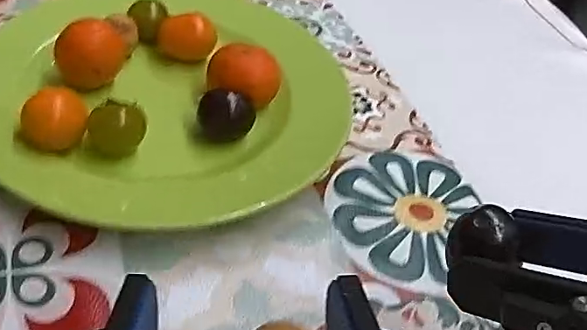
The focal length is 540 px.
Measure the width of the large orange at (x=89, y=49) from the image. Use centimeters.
Approximately 3.9 centimetres.
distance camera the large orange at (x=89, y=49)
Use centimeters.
Approximately 27.4 centimetres.
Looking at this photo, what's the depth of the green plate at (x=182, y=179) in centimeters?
Approximately 24.8 centimetres.
